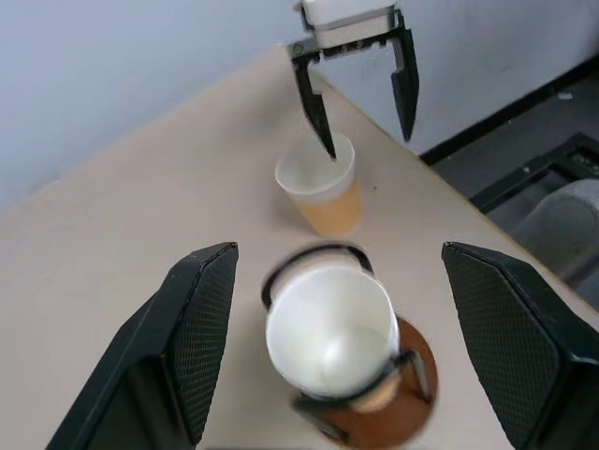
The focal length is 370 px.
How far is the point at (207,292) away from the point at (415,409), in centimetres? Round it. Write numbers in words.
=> twenty-three centimetres
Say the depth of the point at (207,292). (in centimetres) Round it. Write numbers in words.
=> eight centimetres
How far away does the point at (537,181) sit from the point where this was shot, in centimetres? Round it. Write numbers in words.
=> ninety-nine centimetres
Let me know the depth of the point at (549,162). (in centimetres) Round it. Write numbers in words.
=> ninety-seven centimetres
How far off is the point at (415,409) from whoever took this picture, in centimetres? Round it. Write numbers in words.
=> twenty-five centimetres
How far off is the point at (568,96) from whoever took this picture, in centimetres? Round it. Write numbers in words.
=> one hundred twelve centimetres
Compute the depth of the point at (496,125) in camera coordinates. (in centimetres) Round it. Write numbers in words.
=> one hundred fifteen centimetres
